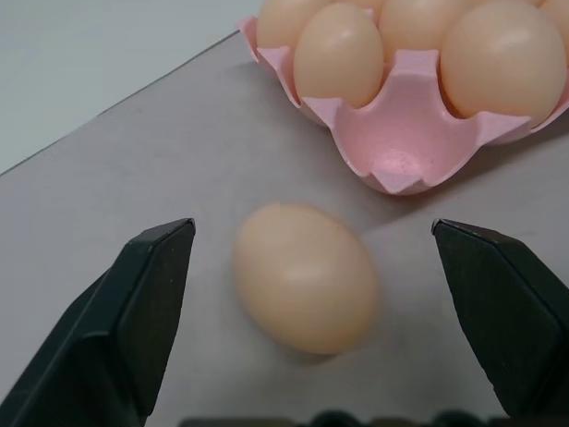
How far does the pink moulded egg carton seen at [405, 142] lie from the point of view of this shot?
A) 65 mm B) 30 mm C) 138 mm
C
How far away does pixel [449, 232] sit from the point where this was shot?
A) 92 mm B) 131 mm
A
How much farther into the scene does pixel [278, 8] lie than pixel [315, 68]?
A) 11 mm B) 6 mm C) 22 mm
C
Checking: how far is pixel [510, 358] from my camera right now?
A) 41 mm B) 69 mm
B
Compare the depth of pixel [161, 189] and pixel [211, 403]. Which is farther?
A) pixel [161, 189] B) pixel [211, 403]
A
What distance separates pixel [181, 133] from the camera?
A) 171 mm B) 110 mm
A
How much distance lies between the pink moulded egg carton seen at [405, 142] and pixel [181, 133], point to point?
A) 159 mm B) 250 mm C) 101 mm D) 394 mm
C
